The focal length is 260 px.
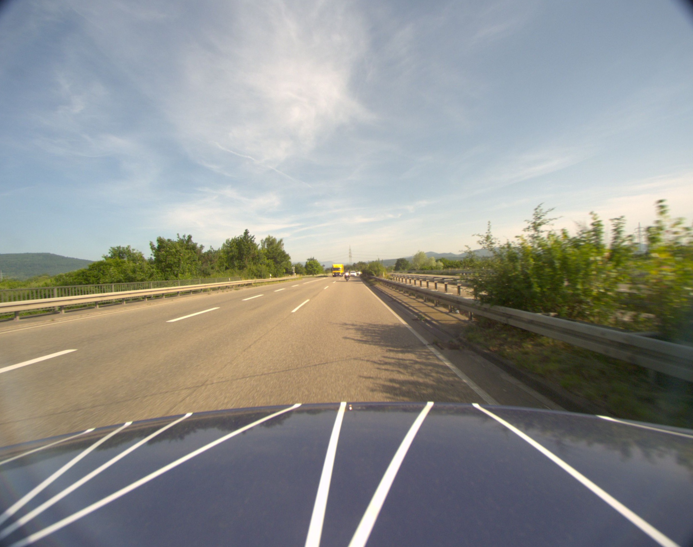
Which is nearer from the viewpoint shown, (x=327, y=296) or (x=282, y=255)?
(x=327, y=296)

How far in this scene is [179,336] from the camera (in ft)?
22.5

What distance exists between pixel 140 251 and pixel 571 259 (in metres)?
62.9

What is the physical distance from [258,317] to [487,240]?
7671 millimetres

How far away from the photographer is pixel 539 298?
3.85m

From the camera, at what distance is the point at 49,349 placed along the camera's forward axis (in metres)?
5.93

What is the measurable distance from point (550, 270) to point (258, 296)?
15.9m

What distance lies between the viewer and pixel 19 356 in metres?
5.46

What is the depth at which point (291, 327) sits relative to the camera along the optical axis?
7594 mm

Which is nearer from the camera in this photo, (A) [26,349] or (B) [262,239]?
(A) [26,349]

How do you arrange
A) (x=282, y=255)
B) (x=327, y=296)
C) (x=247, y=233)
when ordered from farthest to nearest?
(x=282, y=255) → (x=247, y=233) → (x=327, y=296)

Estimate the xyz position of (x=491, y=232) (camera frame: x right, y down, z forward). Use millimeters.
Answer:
(3121, -878, 5588)

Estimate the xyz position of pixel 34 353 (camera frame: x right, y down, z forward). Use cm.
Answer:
(-692, 178, 560)

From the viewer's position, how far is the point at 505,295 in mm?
4720

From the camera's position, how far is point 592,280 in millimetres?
3683

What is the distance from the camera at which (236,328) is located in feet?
24.9

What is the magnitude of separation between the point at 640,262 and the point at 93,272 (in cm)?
5757

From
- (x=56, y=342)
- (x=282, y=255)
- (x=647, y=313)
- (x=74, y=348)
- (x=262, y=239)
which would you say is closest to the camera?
(x=647, y=313)

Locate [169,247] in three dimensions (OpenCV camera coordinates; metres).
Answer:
(-16.51, -2.35, 23.64)

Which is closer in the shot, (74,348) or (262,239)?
(74,348)

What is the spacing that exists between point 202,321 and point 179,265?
63.0ft

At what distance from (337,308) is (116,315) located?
924 cm

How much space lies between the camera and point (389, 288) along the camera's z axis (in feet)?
62.8
